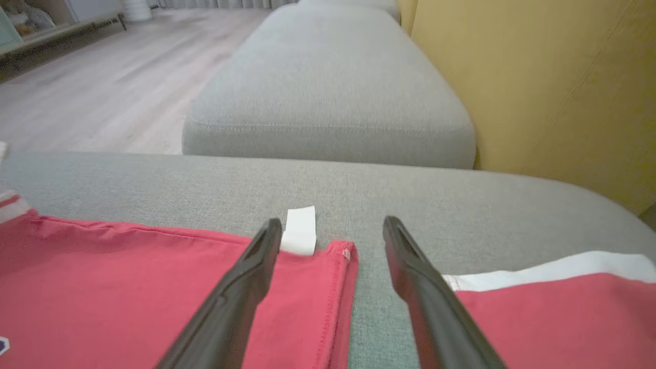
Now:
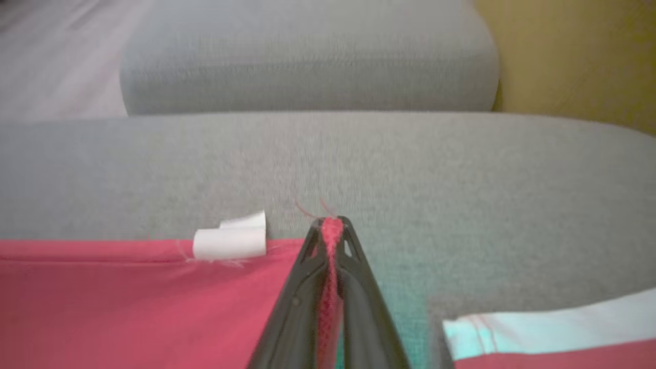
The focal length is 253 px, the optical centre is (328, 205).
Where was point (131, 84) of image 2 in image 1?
[195, 133]
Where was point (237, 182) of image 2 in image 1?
[293, 200]
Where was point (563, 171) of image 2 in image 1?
[512, 207]
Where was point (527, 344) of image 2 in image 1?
[476, 287]
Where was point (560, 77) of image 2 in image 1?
[520, 147]
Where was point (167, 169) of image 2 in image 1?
[245, 190]
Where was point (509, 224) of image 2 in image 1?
[472, 235]
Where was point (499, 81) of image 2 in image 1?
[476, 148]
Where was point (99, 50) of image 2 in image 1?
[142, 103]
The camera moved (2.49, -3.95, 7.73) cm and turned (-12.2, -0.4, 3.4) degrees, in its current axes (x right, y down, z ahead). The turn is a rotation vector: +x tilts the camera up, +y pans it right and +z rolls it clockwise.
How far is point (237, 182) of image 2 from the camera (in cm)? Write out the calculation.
In image 1: (293, 200)
Lens distortion: small
Without the rotation = (293, 200) rotated by (12.2, 0.4, -3.4) degrees = (292, 147)
Disparity in x = 292 - 237 = 55 px
Pixels from centre = 292 - 328 = -36 px
Depth = (focal length × move right - pixels from centre × move ahead) / disparity = (253 × 2.49 - (-36) × 7.73) / 55 = (629.97 - (-278.28)) / 55 = 908.25 / 55 = 16.5 cm
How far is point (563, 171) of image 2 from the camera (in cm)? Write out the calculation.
In image 1: (512, 207)
Lens distortion: too large to triangulate
Depth ≈ 17.3 cm
